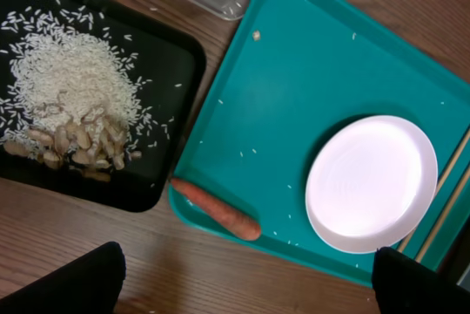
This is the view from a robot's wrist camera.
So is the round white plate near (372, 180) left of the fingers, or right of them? Right.
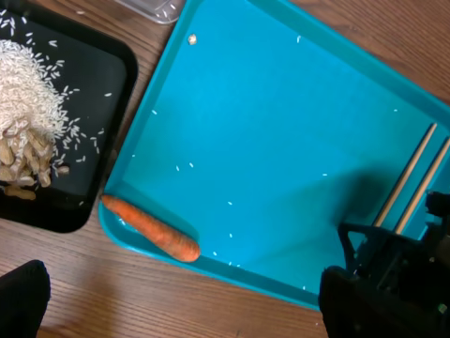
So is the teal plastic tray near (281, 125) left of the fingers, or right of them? Right.
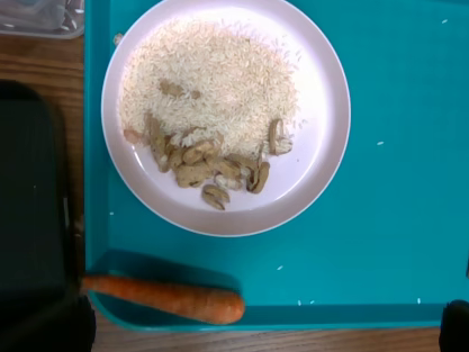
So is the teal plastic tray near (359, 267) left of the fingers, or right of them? Right.
